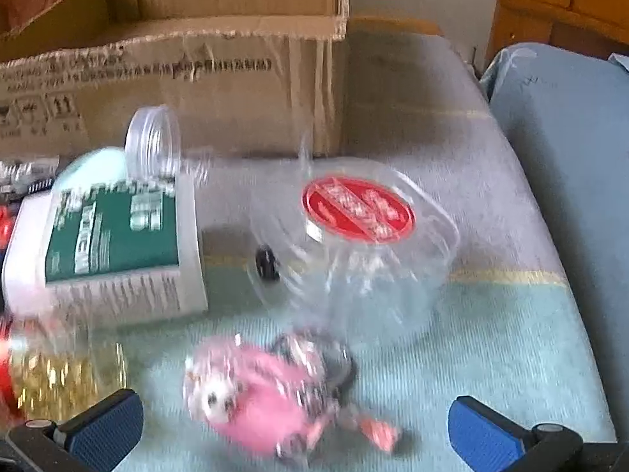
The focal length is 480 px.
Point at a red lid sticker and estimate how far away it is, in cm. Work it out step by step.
Pixel: (354, 209)
Edges: (302, 200), (414, 218)
Apparent size = √((414 - 302)² + (218 - 200)²) = 113 px
Real size ≈ 4.4 cm
Distance from the camera = focal length · real size / apparent size = 480 · 4.4 / 113 = 18.7 cm
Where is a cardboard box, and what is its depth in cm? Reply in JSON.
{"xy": [241, 45], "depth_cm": 21.7}
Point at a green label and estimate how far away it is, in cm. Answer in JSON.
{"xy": [120, 227], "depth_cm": 18.2}
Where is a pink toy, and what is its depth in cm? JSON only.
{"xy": [276, 405], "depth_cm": 15.5}
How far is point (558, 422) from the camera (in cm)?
16.8
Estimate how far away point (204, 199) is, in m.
0.253
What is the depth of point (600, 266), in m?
0.370
